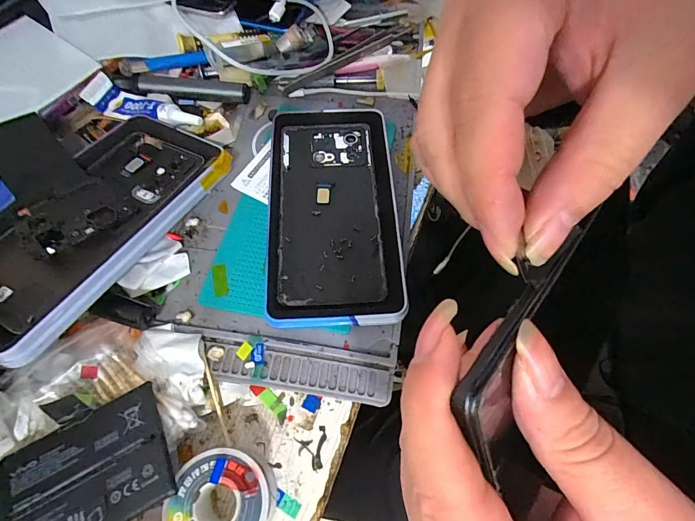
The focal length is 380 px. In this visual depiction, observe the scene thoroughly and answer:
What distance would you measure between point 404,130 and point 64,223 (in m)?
0.273

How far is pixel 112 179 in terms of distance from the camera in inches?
10.76

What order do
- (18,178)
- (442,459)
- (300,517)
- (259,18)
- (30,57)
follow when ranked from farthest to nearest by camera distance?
(259,18), (30,57), (18,178), (300,517), (442,459)

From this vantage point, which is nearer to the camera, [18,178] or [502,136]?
[502,136]

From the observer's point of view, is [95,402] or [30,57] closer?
[95,402]

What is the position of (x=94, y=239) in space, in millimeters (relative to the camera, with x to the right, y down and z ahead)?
(-165, -14, 244)

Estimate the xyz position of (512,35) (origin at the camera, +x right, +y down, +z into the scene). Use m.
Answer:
(0.044, -0.059, 0.099)

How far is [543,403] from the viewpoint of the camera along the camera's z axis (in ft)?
0.343

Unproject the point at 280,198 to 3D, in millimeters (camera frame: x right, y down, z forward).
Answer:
(-52, -48, 294)

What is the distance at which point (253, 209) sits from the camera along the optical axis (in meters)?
0.301

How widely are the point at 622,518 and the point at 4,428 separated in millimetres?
292

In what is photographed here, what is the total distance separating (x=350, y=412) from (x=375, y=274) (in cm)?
9.4

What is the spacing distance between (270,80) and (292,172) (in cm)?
10.8

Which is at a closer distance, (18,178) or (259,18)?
(18,178)

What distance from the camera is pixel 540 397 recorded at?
0.104 m

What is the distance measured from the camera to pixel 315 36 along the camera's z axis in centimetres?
36.2

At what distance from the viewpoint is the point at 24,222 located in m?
0.244

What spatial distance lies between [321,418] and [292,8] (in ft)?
1.243

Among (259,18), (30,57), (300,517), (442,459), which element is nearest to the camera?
(442,459)

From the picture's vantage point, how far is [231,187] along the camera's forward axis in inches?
12.16

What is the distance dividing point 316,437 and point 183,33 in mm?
367

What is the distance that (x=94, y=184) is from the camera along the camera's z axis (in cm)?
26.6

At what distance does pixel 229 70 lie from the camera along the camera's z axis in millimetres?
345
